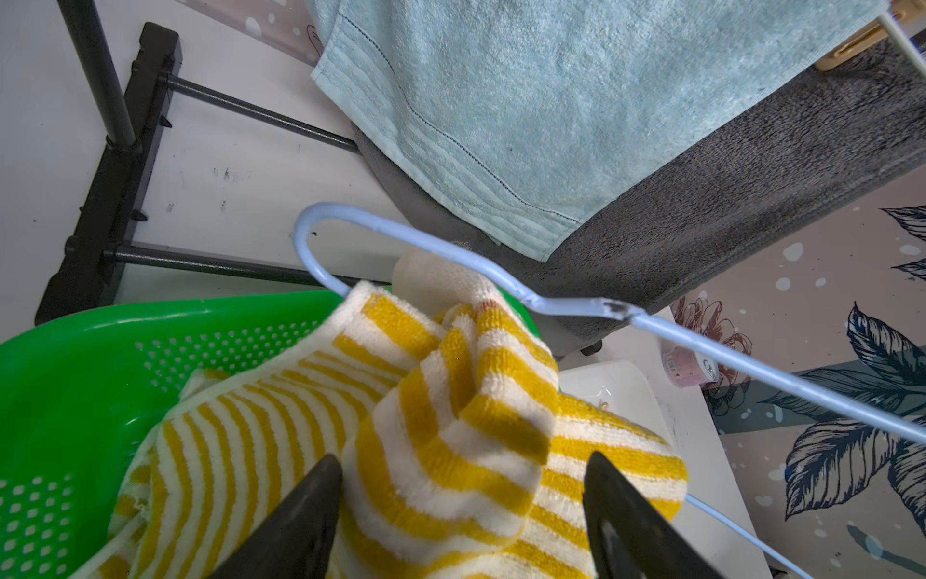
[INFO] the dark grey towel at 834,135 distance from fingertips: 30.8 cm
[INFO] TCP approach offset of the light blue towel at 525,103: 23.2 cm
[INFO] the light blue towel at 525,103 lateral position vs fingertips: right: 5.2 cm
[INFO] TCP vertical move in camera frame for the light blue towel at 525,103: up
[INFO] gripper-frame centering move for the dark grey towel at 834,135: right: 24.7 cm and up: 7.3 cm
